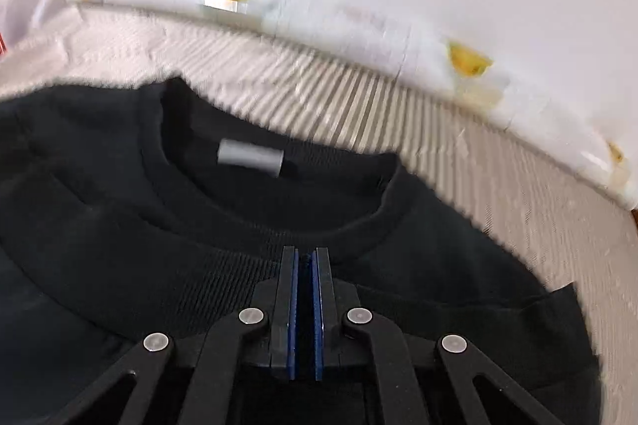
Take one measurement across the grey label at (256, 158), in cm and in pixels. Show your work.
Physical size ≈ 4.0 cm
Endpoints: (217, 149), (281, 164)
Apparent size = √((281 − 217)² + (164 − 149)²) = 66 px
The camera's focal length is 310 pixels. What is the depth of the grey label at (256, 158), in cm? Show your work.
Distance from the camera = focal length × physical size ÷ apparent size = 310 × 4.0 ÷ 66 = 18.8 cm
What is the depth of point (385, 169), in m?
0.19
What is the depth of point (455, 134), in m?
0.25
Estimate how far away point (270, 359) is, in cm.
6.6
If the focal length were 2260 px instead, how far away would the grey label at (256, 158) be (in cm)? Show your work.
Distance from the camera = focal length × physical size ÷ apparent size = 2260 × 4.0 ÷ 66 = 137.0 cm
